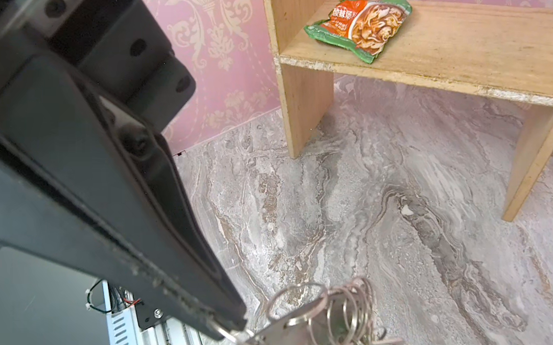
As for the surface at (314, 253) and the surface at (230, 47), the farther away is the surface at (230, 47).
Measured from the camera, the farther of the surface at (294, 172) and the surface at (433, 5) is the surface at (294, 172).
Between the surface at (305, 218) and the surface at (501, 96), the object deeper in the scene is the surface at (305, 218).
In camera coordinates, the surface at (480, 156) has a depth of 640 millimeters.
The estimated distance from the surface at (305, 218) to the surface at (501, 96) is 328 millimeters.
